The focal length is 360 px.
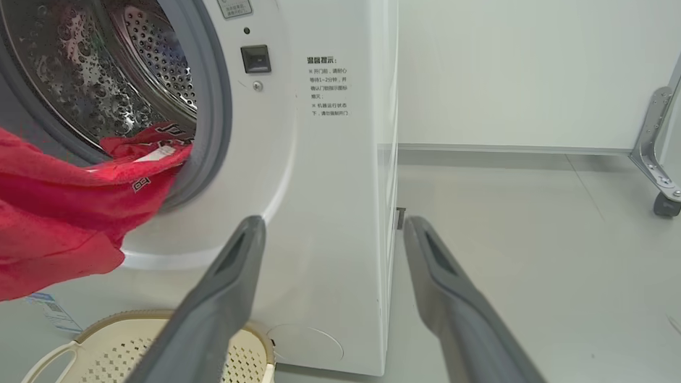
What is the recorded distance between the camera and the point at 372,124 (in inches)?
11.18

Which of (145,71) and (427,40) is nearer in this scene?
(145,71)

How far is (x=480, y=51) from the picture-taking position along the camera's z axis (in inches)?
31.94

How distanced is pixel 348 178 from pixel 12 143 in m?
0.245

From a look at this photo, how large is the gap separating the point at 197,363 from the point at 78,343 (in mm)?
507

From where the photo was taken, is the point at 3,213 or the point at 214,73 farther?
the point at 214,73

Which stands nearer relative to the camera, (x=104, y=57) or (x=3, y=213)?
(x=3, y=213)

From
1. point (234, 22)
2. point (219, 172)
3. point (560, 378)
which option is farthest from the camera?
point (560, 378)

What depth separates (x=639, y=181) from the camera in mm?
875

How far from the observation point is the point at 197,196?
1.216 feet

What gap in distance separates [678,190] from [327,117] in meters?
0.856

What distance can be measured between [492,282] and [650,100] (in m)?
0.561

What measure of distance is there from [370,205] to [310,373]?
0.338 meters

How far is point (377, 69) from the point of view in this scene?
27.3 centimetres

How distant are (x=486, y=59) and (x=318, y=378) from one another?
744 mm

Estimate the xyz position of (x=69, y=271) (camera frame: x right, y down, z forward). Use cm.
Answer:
(-20.8, 6.1, 25.1)

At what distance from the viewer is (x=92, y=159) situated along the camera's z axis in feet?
1.437

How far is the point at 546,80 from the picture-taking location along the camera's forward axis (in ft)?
2.683

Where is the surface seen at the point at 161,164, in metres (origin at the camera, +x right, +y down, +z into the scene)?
(-0.170, -0.026, 0.326)

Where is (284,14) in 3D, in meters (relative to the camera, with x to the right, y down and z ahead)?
(-0.039, -0.123, 0.252)

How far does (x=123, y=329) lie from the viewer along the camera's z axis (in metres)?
0.457

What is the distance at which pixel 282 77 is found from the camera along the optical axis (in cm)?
28.7

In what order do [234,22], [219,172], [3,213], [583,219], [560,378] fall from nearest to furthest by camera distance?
1. [3,213]
2. [234,22]
3. [219,172]
4. [560,378]
5. [583,219]
